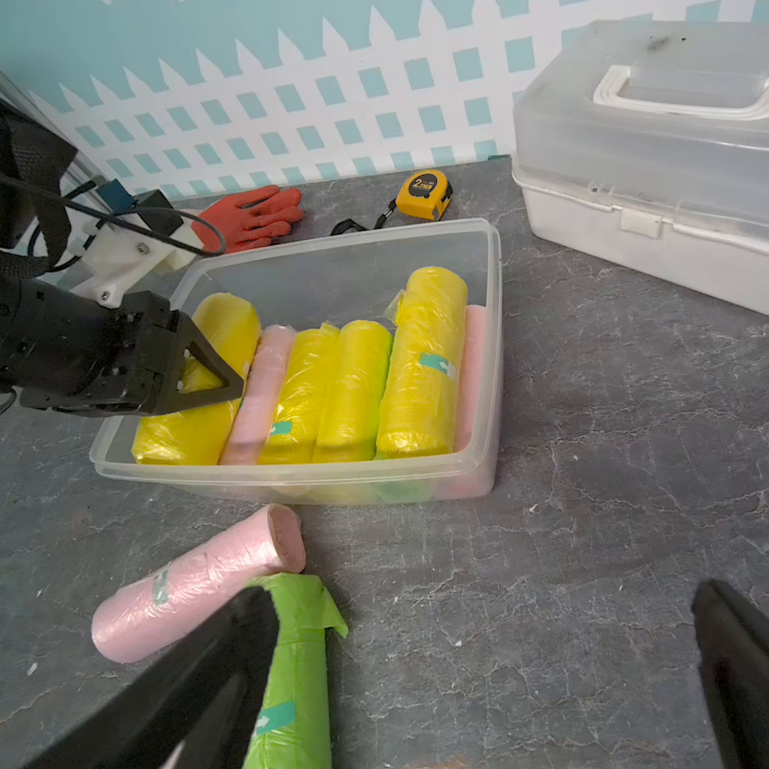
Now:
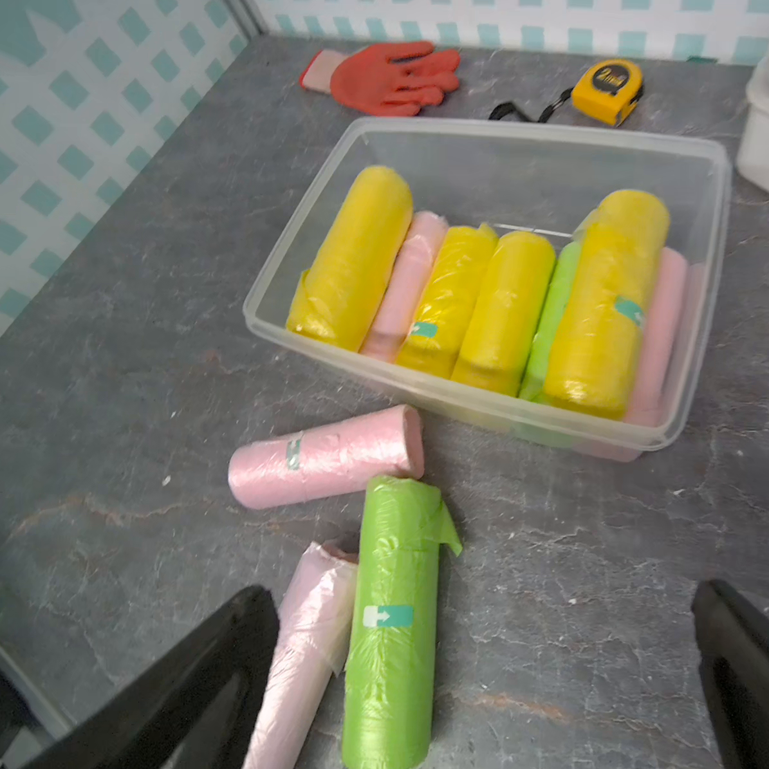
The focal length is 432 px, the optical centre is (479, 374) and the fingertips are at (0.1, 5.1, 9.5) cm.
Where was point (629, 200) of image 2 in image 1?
[424, 276]
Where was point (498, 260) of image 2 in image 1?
[339, 351]
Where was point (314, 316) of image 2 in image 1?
[153, 440]
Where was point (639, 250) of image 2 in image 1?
[438, 312]
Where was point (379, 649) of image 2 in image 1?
[261, 758]
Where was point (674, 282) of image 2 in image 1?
[481, 331]
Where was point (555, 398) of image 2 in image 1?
[388, 452]
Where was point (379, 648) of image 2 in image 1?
[261, 756]
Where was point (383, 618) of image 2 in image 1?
[263, 724]
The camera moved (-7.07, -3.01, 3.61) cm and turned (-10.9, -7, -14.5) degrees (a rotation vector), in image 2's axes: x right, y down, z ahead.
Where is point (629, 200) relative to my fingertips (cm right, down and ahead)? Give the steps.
Match in image 1: (424, 276)
Lens distortion: small
Corrected for the turn = (424, 276) rotated by (10.9, 7, 14.5) degrees = (513, 181)
Disparity in x = 513 - 629 = -116 px
Pixels from centre = 513 - 479 = 34 px
Depth = (focal length × move right - pixels from centre × move ahead) / disparity = (432 × (-7.07) - 34 × 3.61) / (-116) = (-3054.24 - 122.74) / (-116) = -3176.98 / (-116) = 27.4 cm
Right of the camera ≈ 9.4 cm
Down from the camera ≈ -10.3 cm
From the fingertips = (right, down, depth) - fingertips = (9.4, -10.3, 27.4) - (0.1, 5.1, 9.5) = (9.3, -15.4, 17.9) cm
Is that point where the fingertips would close? no
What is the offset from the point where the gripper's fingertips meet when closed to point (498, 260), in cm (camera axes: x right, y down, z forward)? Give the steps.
Match in image 1: (339, 351)
Lens distortion: small
Corrected for the turn = (339, 351) rotated by (10.9, 7, 14.5) degrees = (412, 241)
Disparity in x = 412 - 498 = -86 px
Pixels from centre = 412 - 479 = -67 px
Depth = (focal length × move right - pixels from centre × move ahead) / disparity = (432 × (-7.07) - (-67) × 3.61) / (-86) = (-3054.24 - (-241.87)) / (-86) = -2812.37 / (-86) = 32.7 cm
Right of the camera ≈ 1.4 cm
Down from the camera ≈ -8.0 cm
From the fingertips = (right, down, depth) - fingertips = (1.4, -8.0, 32.7) - (0.1, 5.1, 9.5) = (1.3, -13.1, 23.2) cm
Is that point where the fingertips would close? no
